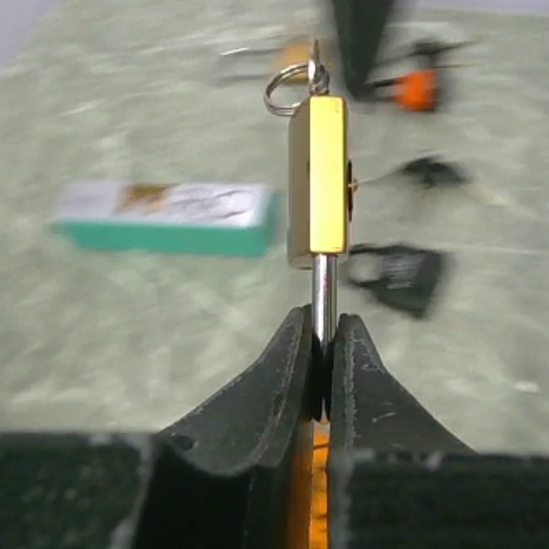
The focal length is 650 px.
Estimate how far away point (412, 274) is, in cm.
50.0
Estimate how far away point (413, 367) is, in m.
0.486
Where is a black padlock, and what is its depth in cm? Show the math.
Pixel: (405, 281)
Opposite edges: (381, 303), (403, 244)
Apparent size = sqrt((403 - 381)^2 + (303 - 244)^2) = 63 px
Actual size: about 5.2 cm
Distance from the camera = focal length * actual size / apparent size = 650 * 5.2 / 63 = 53.7 cm
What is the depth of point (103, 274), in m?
0.567
